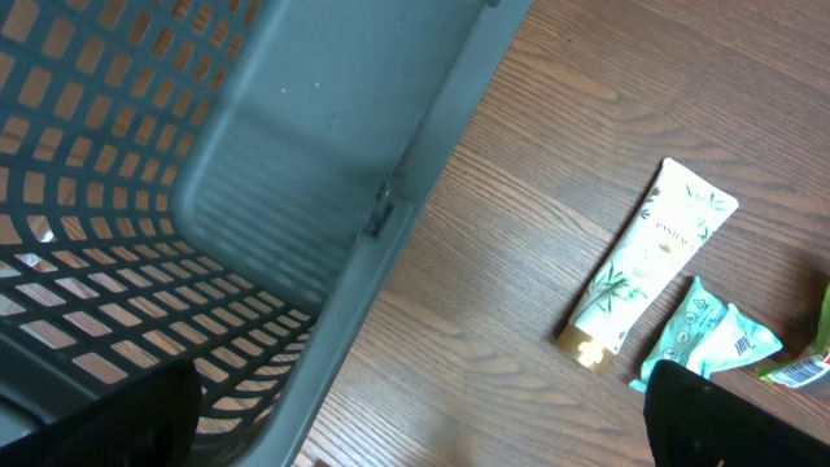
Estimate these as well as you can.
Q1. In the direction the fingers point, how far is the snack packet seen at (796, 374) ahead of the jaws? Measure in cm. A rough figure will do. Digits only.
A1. 21

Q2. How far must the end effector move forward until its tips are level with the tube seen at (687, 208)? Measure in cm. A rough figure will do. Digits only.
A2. 29

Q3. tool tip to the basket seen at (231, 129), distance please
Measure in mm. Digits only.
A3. 448

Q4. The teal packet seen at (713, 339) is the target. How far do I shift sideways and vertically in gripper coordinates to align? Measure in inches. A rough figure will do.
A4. 10 right / 7 down

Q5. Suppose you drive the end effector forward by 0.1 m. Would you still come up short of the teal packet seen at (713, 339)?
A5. yes

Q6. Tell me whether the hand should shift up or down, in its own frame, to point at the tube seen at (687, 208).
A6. down

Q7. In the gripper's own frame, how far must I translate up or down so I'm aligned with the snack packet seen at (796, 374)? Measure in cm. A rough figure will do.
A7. 20 down

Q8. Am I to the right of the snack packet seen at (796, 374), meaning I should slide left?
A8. no

